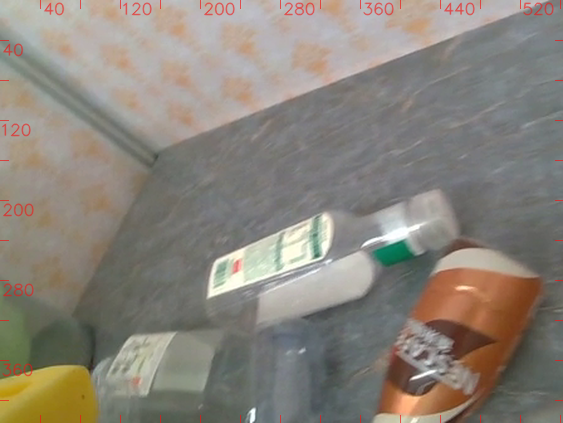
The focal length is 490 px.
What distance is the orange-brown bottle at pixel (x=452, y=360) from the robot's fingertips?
7.0 in.
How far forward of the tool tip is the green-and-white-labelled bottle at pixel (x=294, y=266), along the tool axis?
9.1 in.
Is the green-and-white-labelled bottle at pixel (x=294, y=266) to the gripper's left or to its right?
Left.
